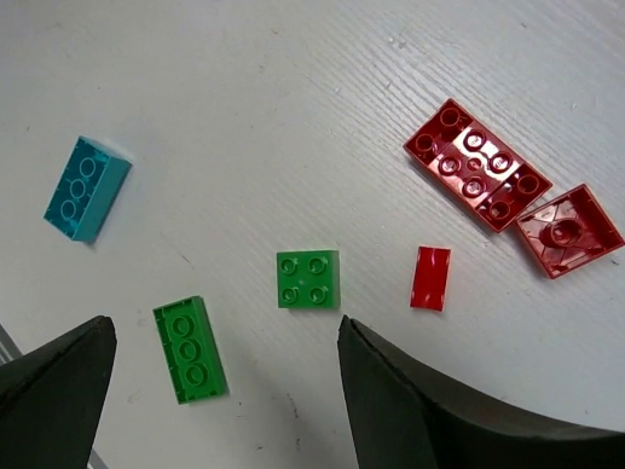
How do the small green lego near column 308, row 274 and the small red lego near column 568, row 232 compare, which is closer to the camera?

the small red lego

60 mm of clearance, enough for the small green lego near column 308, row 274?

yes

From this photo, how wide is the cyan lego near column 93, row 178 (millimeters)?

39 mm

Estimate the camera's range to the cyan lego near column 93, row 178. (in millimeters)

315 mm

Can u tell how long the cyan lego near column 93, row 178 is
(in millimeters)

66 mm

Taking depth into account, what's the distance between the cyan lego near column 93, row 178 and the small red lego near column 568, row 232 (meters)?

0.272 m

